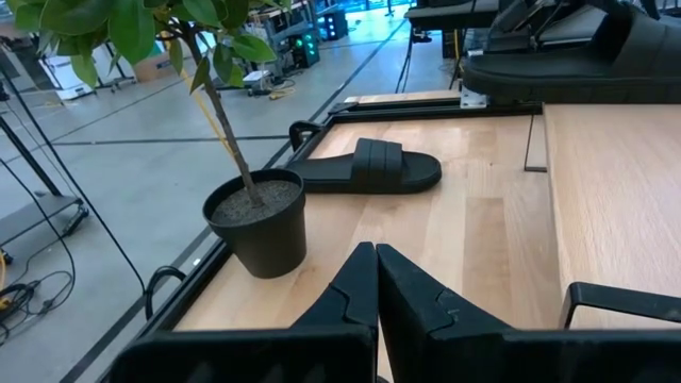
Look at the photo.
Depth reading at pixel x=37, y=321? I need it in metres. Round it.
1.7 m.
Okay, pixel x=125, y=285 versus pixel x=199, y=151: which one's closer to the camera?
Pixel x=125, y=285.
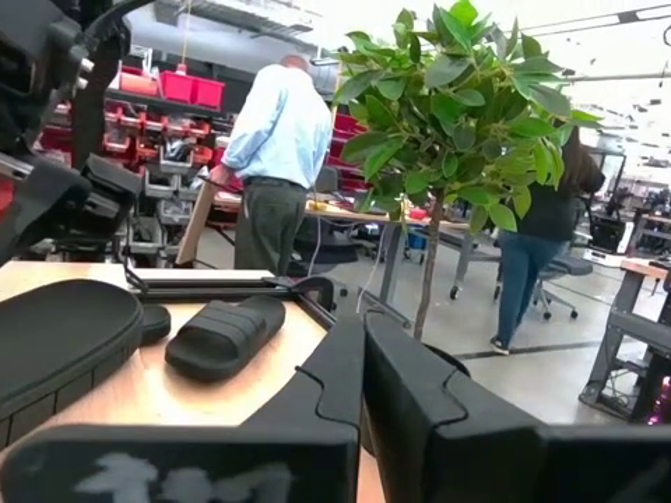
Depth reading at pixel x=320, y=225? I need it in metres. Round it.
2.9 m.
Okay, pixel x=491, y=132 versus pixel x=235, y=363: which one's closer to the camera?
Pixel x=491, y=132.
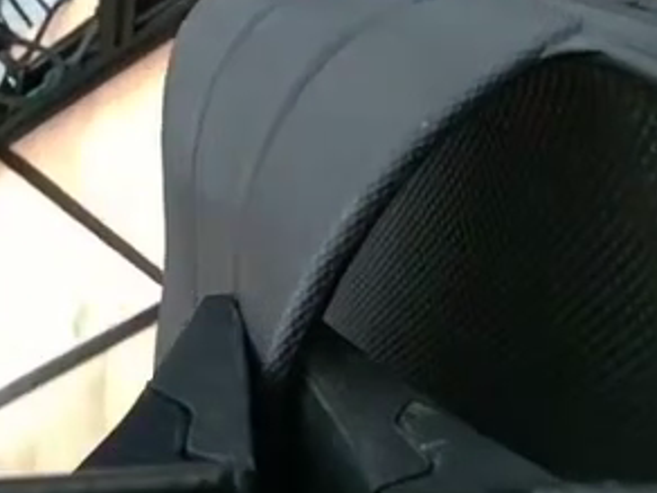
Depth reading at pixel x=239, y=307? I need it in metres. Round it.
0.1 m.
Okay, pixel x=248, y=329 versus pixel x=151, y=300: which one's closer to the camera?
Pixel x=248, y=329.
